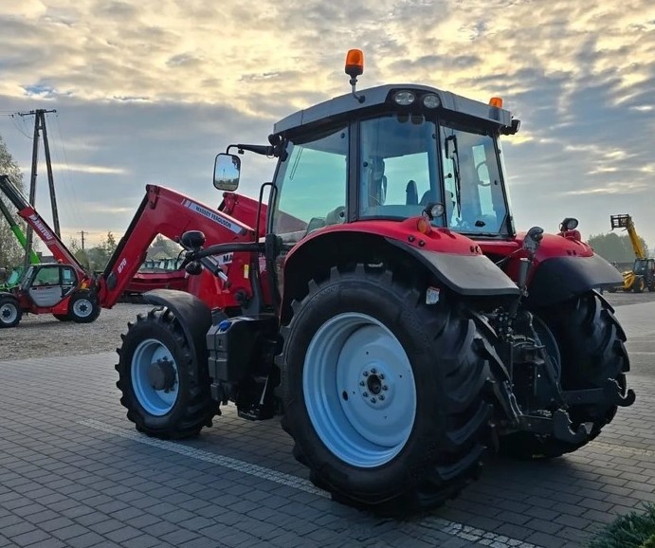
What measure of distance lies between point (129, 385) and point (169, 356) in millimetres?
574

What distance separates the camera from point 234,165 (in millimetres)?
5598

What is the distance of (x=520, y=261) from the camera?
4598 millimetres

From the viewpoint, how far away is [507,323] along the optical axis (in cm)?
427

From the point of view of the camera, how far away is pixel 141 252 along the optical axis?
7.25 metres

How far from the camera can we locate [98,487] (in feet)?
15.7

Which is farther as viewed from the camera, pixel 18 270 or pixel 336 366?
pixel 18 270

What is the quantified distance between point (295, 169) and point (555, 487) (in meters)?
3.11

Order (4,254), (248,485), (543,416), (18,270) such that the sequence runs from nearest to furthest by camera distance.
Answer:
(543,416) < (248,485) < (18,270) < (4,254)

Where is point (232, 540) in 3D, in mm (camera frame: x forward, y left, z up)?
(3791, 553, -1557)

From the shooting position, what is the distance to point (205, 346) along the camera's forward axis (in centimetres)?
585

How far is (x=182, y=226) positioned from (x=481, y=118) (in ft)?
10.7

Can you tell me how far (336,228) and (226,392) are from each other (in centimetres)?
193

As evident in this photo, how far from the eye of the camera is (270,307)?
19.3ft

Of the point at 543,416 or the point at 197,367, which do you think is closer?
the point at 543,416

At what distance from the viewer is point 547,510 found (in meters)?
4.16

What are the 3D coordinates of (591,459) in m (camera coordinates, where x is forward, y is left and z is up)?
(5.24, -2.13, -1.50)

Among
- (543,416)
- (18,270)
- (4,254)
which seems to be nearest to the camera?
(543,416)

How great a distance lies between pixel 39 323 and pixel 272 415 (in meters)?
18.3

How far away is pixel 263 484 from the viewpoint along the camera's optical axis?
4805mm

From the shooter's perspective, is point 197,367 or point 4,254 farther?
point 4,254

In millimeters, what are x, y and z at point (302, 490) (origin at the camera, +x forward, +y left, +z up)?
(4617, 175, -1540)

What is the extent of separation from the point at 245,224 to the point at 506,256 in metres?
3.01
